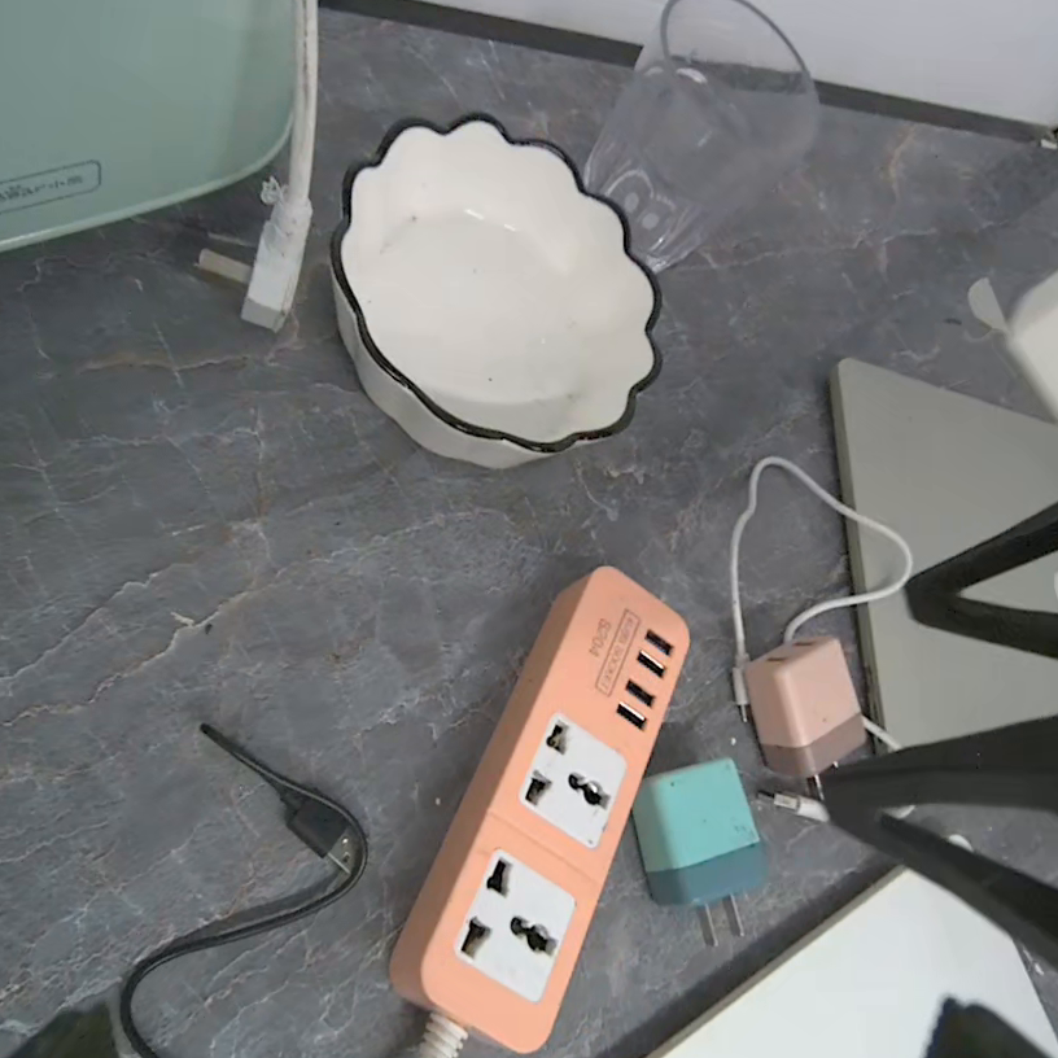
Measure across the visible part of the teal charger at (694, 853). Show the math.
Actual span: about 4.5 cm
Endpoints: (644, 868), (758, 836)
Span in pixels = sqrt((758 - 644)^2 + (868 - 836)^2) = 118 px
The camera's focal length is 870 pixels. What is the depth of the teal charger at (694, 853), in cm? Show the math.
Distance = focal length * actual span / span in pixels = 870 * 4.5 / 118 = 33.2 cm
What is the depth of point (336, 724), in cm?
30.8
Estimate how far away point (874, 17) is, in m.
0.564
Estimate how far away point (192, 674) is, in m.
0.293
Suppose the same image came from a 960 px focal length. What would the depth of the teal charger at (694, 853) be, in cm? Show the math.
Distance = focal length * actual span / span in pixels = 960 * 4.5 / 118 = 36.6 cm
